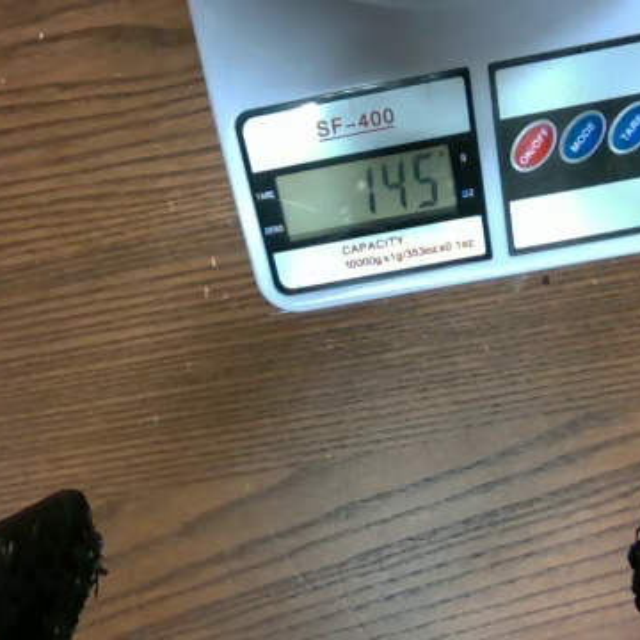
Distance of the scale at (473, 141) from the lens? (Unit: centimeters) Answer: Looks like 16.8 cm.
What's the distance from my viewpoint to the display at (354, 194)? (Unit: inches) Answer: Around 6.8 in.
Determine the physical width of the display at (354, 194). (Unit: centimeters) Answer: Around 1.8 cm across.
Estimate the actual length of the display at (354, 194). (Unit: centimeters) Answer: Approximately 5.1 cm.
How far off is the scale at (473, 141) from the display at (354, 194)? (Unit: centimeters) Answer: About 3.8 cm apart.
